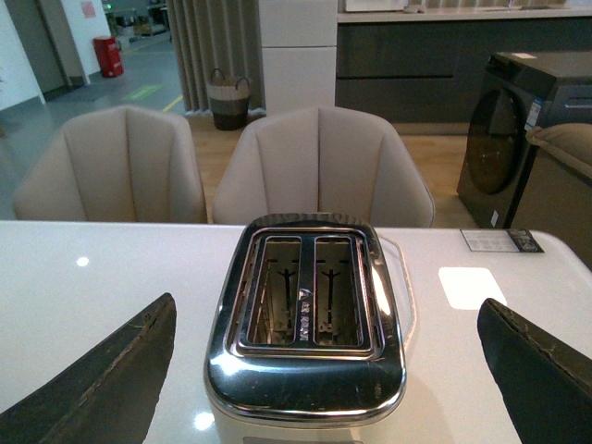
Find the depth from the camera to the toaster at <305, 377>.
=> 10.1 inches
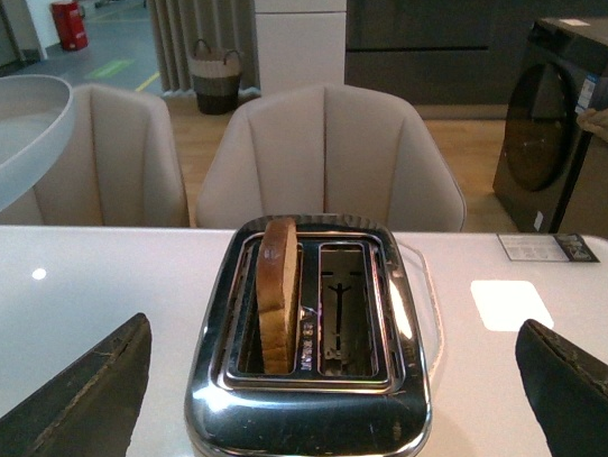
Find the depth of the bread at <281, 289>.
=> 11.6 inches
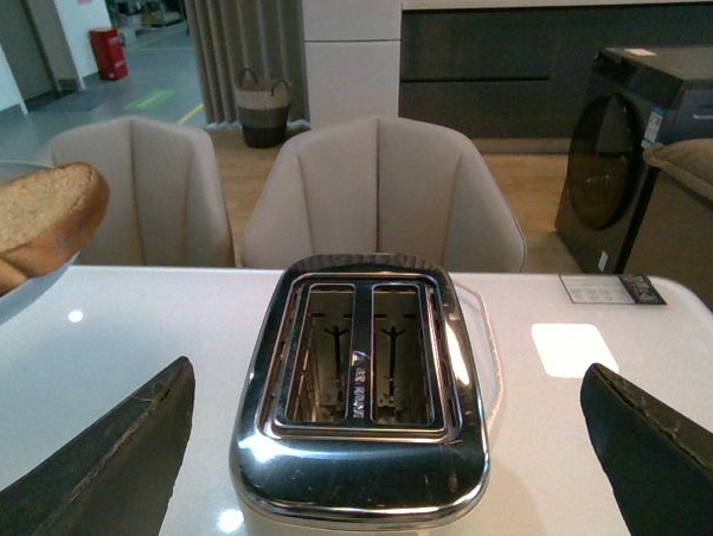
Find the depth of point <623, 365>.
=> 23.2 inches
